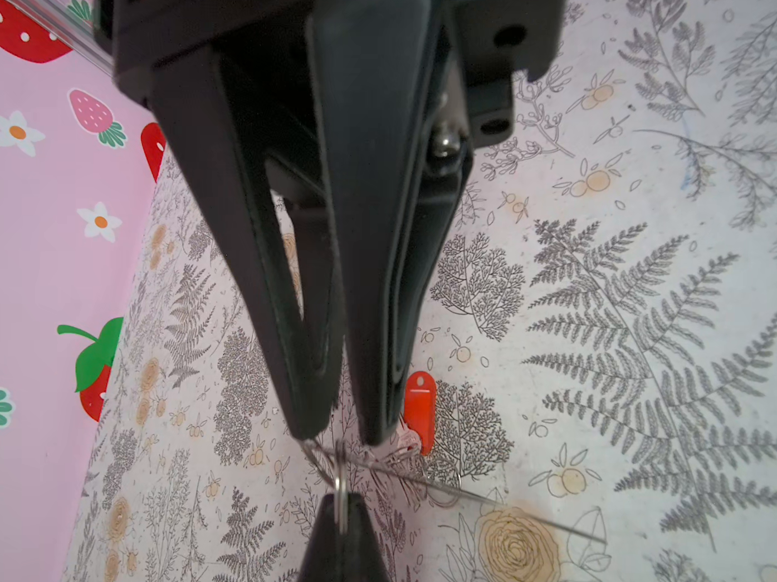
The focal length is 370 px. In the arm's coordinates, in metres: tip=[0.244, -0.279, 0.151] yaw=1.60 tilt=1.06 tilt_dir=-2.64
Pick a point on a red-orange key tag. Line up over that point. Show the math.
Red-orange key tag: at (420, 410)
Where the gripper would land: (514, 494)
Error right in the image: about -0.048 m
Error up in the image: about 0.044 m
Image right, in the arm's axes = (cos(yaw), sin(yaw)) = (cos(1.60), sin(1.60)) = (-0.029, 1.000)
Image up, in the arm's axes = (-sin(yaw), cos(yaw)) = (-1.000, -0.029)
Move = error right * image right + error up * image up = -0.048 * (-0.029, 1.000) + 0.044 * (-1.000, -0.029) = (-0.043, -0.049) m
Goal = tip + move = (0.244, -0.279) + (-0.043, -0.049) = (0.201, -0.328) m
Length of the move = sqrt((-0.043)^2 + (-0.049)^2) = 0.065 m
Lined up before the move (within 0.02 m)? 0.065 >= 0.02, so no
